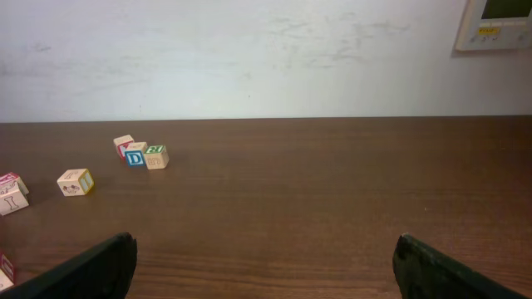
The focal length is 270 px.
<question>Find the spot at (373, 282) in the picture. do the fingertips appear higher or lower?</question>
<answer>Higher</answer>
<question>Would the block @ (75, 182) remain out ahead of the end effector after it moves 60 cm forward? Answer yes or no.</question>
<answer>No</answer>
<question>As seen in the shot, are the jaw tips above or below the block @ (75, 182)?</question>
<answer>Below</answer>
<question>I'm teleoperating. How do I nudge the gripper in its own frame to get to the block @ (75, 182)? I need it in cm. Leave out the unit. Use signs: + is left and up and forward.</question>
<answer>(+27.8, -13.7, +26.2)</answer>
